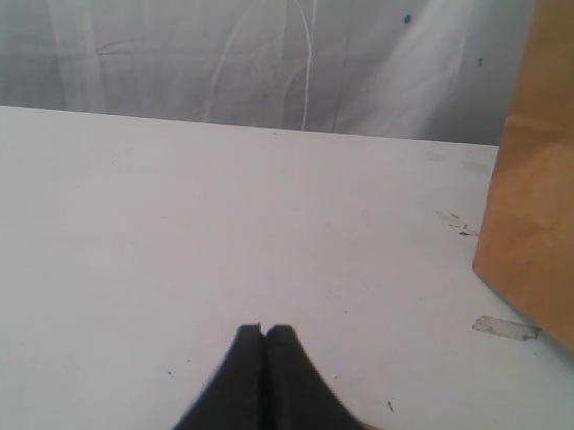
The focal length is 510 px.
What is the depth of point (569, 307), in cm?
36.2
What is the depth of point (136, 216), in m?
0.49
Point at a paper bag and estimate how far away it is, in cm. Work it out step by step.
Position in the image: (534, 244)
Endpoints: (532, 21), (532, 319)
Apparent size = 319 − 21 = 298 px
True size ≈ 22.6 cm
Distance from the camera = focal length × true size ÷ apparent size = 510 × 22.6 ÷ 298 = 38.7 cm
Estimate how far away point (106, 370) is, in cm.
32.9
